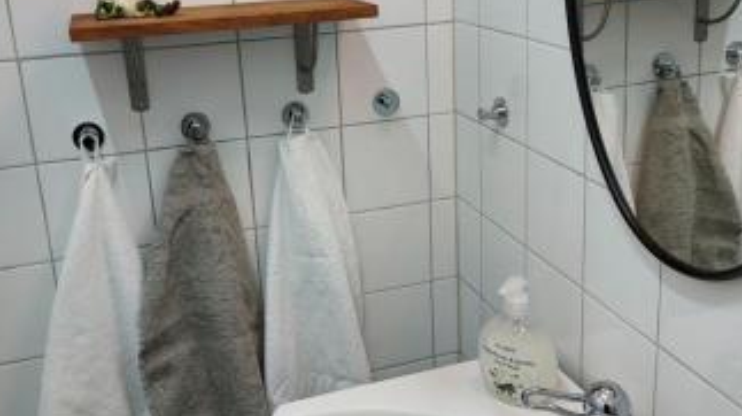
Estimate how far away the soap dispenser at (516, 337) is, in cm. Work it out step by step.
Opposite edges: (506, 278), (553, 389)
Physical span ~ 16.6 cm
Span in pixels = sqrt((553 - 506)**2 + (389 - 278)**2) = 121 px
Focal length ~ 810 px
Depth = focal length * physical span / span in pixels = 810 * 16.6 / 121 = 111.1 cm
